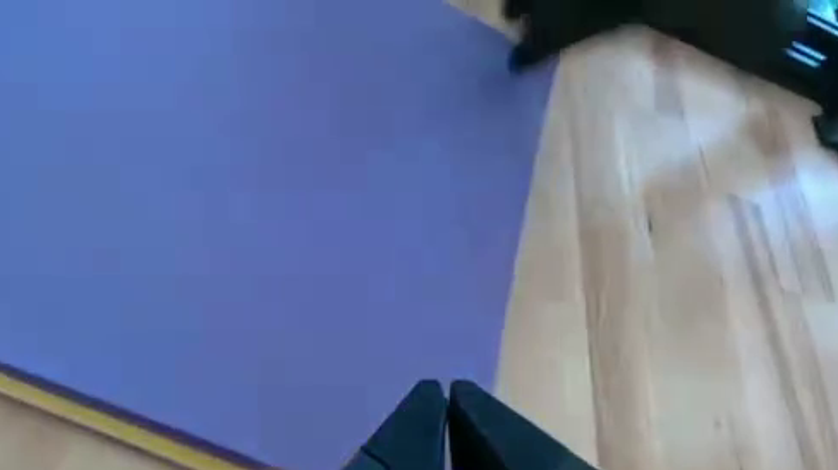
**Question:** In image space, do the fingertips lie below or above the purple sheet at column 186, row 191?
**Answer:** Below.

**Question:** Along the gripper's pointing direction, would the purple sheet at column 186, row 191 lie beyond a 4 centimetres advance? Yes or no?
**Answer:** Yes.

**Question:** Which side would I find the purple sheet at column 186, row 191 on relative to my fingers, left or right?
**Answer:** left

